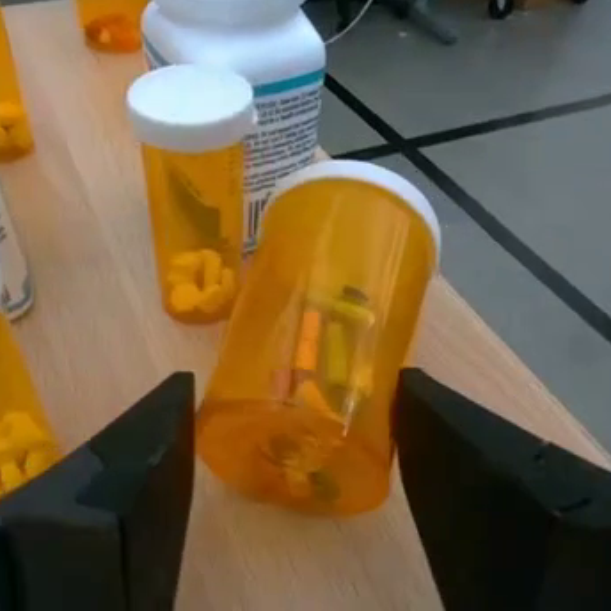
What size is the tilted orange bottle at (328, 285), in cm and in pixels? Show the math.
Real span ≈ 7.0 cm
Opposite edges: (281, 507), (355, 162)
Span in pixels = √((355 - 281)² + (507 - 162)²) = 353 px
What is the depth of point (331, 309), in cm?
9.8
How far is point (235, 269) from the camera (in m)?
0.15
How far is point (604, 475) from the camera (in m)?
0.07
